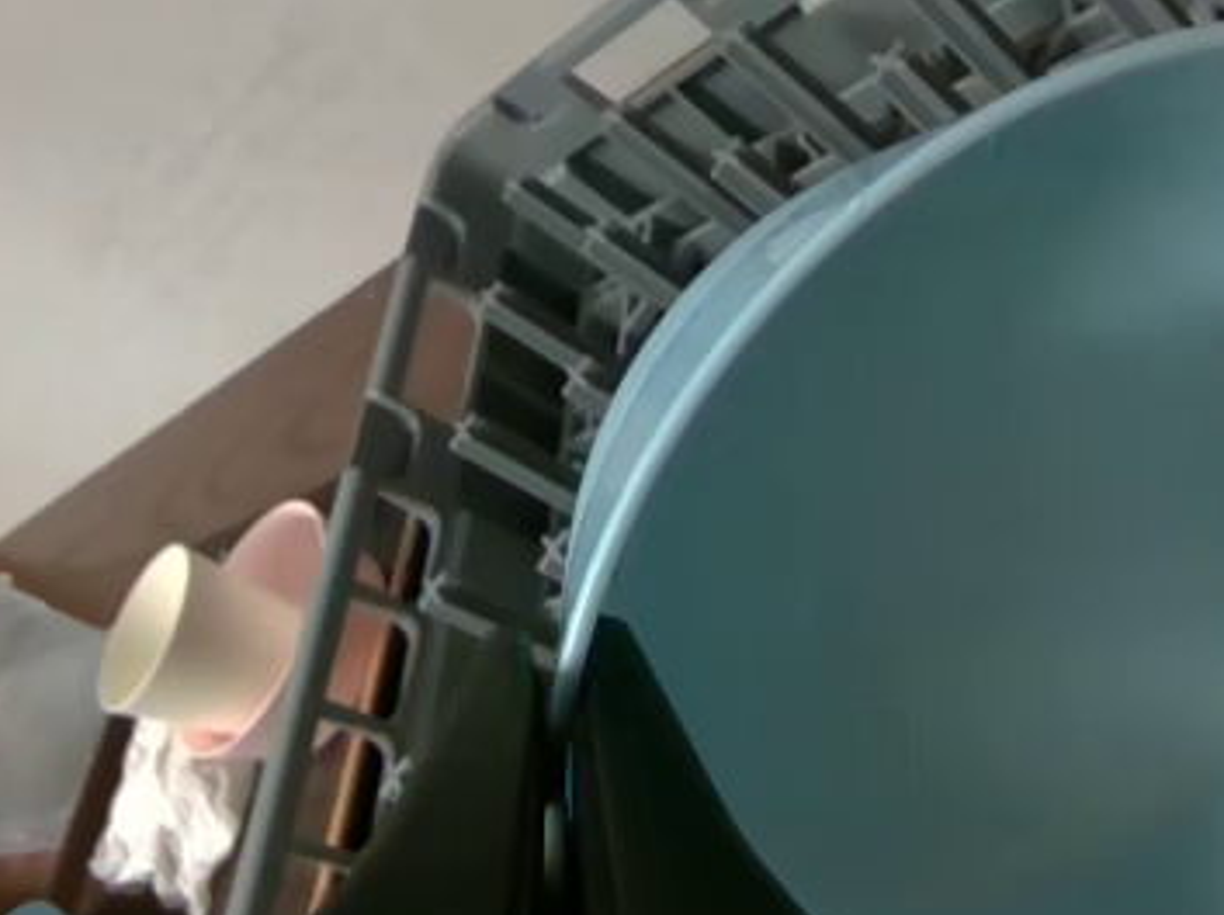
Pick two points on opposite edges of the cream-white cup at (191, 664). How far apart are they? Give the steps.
Actual size ≈ 6.4 cm
Opposite edges: (164, 718), (236, 576)
Apparent size = √((236 - 164)² + (718 - 576)²) = 159 px
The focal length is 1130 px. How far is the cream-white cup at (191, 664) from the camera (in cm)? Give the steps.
Depth = focal length · actual size / apparent size = 1130 · 6.4 / 159 = 45.5 cm
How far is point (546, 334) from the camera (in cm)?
45.4
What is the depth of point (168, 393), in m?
0.918
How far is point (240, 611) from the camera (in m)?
0.489
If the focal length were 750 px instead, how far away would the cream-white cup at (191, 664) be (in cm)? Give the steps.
Depth = focal length · actual size / apparent size = 750 · 6.4 / 159 = 30.2 cm
